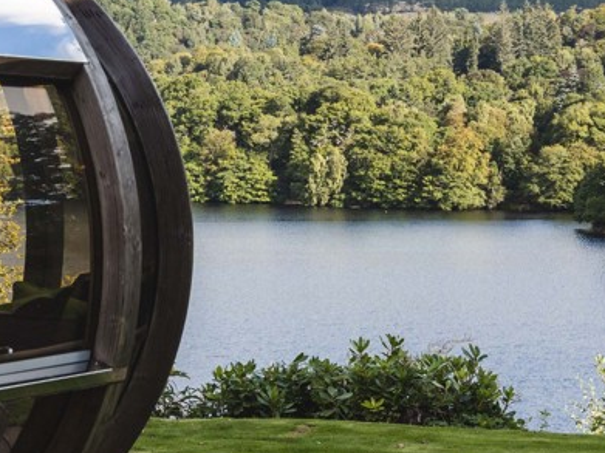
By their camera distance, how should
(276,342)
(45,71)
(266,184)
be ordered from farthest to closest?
(266,184), (276,342), (45,71)

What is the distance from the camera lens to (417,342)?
3458 centimetres

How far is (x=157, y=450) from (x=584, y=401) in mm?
16746

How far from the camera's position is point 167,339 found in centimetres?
555

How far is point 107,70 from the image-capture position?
5.42 meters

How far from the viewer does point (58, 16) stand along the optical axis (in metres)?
4.99

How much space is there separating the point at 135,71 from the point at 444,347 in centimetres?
842

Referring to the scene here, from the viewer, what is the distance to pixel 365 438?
9065 mm

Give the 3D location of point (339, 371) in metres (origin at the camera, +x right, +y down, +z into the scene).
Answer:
(0.30, 1.17, 11.41)

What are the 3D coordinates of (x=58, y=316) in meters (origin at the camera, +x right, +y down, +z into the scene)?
(-0.86, 0.32, 4.94)

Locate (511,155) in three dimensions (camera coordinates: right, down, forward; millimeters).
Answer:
(11762, -4013, 80286)

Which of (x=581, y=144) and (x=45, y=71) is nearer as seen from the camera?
(x=45, y=71)

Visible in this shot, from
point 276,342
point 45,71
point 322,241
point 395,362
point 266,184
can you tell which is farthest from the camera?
point 266,184

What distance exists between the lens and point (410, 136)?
79803mm

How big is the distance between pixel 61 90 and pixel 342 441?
454 centimetres

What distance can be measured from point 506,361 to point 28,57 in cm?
2751

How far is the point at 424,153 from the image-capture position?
79.5 metres

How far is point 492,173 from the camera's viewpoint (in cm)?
7936

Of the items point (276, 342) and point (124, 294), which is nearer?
point (124, 294)

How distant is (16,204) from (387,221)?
6553cm

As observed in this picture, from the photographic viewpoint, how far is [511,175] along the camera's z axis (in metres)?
80.0

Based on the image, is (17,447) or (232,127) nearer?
(17,447)

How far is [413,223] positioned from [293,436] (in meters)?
60.9
